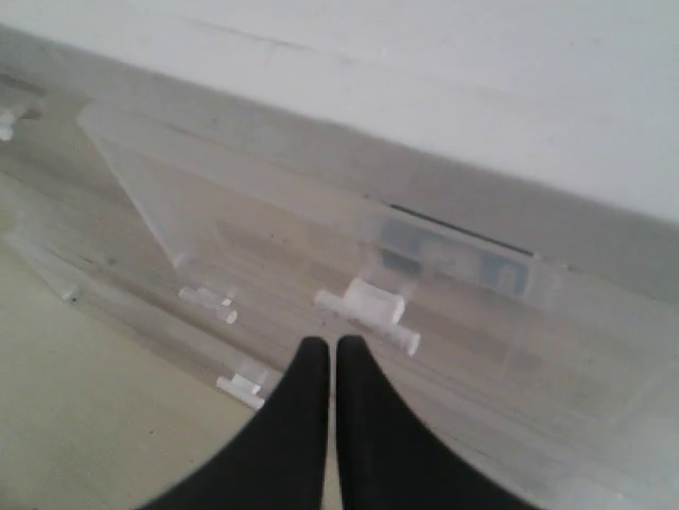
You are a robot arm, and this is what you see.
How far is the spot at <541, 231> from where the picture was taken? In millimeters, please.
91 mm, roughly.

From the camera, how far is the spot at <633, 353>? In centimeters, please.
12.2 cm.

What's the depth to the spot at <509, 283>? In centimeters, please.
I'd say 12.4 cm.

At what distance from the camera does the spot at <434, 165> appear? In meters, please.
Looks like 0.093 m.

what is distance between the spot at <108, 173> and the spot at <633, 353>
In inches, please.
They're about 7.6 in apart.

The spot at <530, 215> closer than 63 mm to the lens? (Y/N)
N

